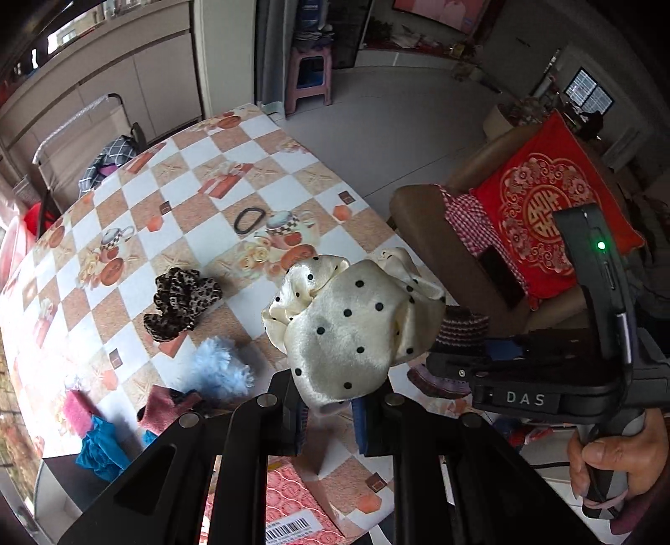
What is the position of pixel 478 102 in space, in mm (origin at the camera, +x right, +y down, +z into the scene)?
(1705, -2099, 1995)

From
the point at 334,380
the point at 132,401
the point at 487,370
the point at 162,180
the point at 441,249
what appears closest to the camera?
the point at 334,380

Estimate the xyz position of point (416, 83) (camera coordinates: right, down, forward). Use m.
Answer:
(0.843, -1.954, 1.799)

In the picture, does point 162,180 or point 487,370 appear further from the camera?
point 162,180

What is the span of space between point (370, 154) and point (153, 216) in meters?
1.193

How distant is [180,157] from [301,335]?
47.1 centimetres

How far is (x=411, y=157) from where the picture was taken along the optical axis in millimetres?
1288

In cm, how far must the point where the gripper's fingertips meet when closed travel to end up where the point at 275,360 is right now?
18.3

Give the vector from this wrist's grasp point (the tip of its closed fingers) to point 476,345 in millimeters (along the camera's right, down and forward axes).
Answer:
(108, 8, 32)

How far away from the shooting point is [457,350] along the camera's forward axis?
0.161m

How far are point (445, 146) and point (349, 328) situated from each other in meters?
1.808

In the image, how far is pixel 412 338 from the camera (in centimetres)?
7.9

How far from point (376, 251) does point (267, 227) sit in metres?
0.162

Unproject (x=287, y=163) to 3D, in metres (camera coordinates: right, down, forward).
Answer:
(-0.071, -0.212, 0.406)

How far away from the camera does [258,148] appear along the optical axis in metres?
0.413

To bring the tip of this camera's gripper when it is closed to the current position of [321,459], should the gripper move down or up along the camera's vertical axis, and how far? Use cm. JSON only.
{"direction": "down", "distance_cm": 17.2}

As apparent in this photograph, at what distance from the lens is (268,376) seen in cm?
28.5

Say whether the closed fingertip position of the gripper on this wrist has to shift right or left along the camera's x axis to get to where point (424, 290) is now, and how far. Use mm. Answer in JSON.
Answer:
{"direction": "right", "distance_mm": 34}

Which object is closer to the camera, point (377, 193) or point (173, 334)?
point (173, 334)

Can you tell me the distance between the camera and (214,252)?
33.0 centimetres

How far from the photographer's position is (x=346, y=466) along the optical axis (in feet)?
0.844

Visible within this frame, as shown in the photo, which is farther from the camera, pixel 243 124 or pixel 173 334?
pixel 243 124

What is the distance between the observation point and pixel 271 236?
35.3 cm

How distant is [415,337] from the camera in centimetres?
7.9

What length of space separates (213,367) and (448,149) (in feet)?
5.862

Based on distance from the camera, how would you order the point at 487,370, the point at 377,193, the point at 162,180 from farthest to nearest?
the point at 377,193, the point at 162,180, the point at 487,370

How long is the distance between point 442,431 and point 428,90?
2700 millimetres
